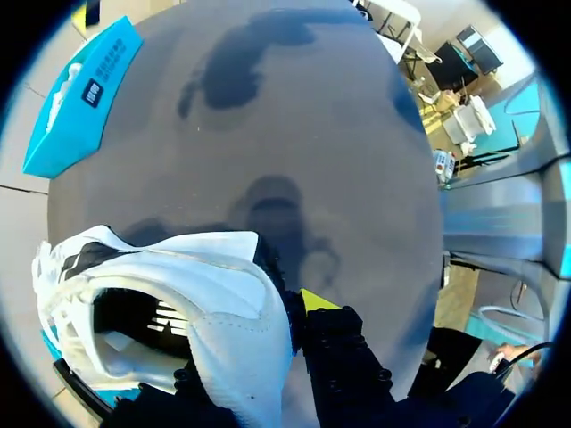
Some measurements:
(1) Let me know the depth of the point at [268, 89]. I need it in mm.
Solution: The distance from the camera to the point at [268, 89] is 240 mm.
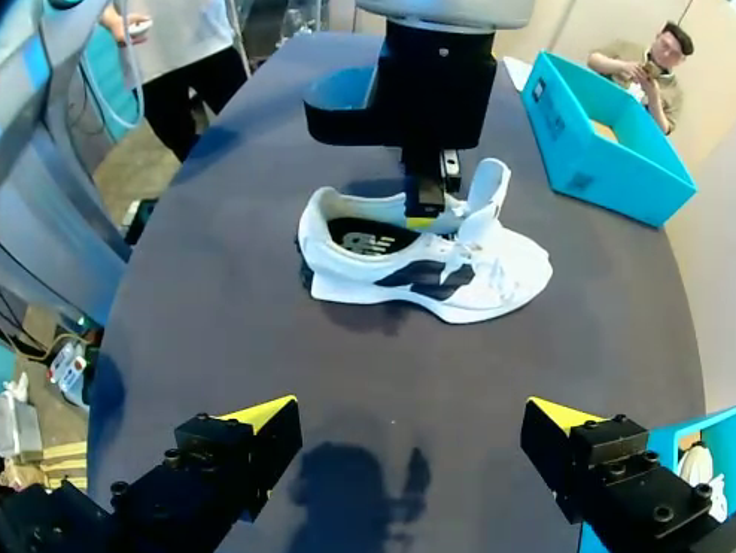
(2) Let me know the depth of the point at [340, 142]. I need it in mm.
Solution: The distance from the camera to the point at [340, 142] is 182 mm.
